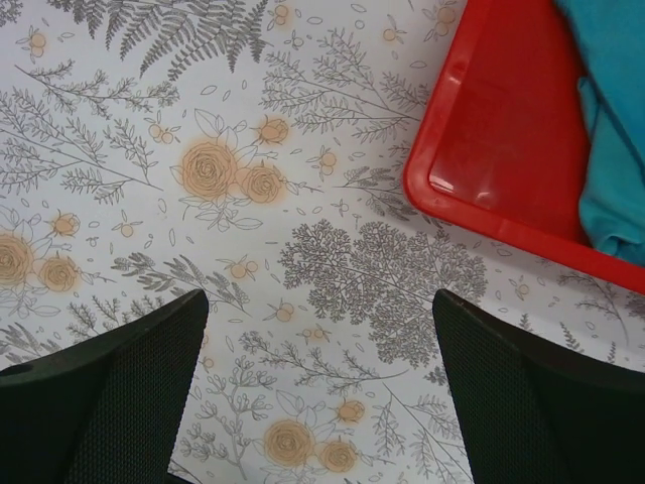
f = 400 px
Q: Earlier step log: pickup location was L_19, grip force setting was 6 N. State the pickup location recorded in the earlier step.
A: L_19
Q: Is the cloth at x=617, y=131 located on the left relative to the gripper in this image?
A: no
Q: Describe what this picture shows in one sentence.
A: A red plastic tray holding teal fabric sits on a white surface printed with plants and orange flowers, with two dark gripper fingers reaching in from the bottom.
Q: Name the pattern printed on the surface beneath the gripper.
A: Botanical print with ferns and flowers
